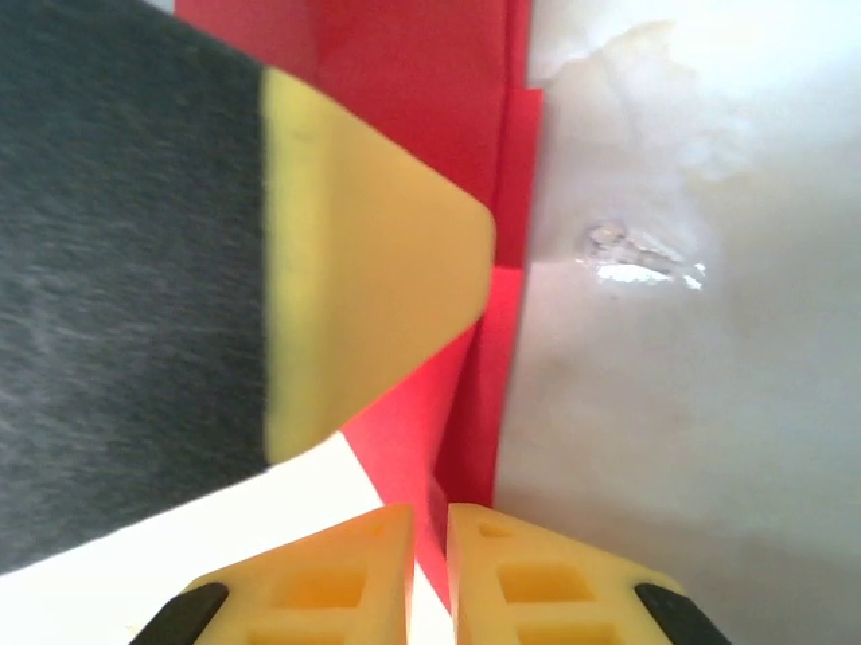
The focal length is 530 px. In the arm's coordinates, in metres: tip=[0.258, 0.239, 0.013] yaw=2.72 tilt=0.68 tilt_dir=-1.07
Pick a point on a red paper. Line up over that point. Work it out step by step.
Red paper: at (432, 70)
Going straight down, the gripper lands at: (452, 515)
Error right in the picture ≈ -0.001 m
Error up in the picture ≈ 0.081 m
Picture right, in the arm's axes = (cos(yaw), sin(yaw)) = (cos(2.72), sin(2.72)) = (-0.912, 0.409)
Picture up, in the arm's axes = (-sin(yaw), cos(yaw)) = (-0.409, -0.912)
Move = error right * picture right + error up * picture up = -0.001 * (-0.912, 0.409) + 0.081 * (-0.409, -0.912) = (-0.032, -0.074) m
Target = tip + move = (0.258, 0.239) + (-0.032, -0.074) = (0.226, 0.165) m
Length of the move = sqrt((-0.032)^2 + (-0.074)^2) = 0.081 m
Lined up to begin with (within 0.02 m)? 0.081 >= 0.02, so no
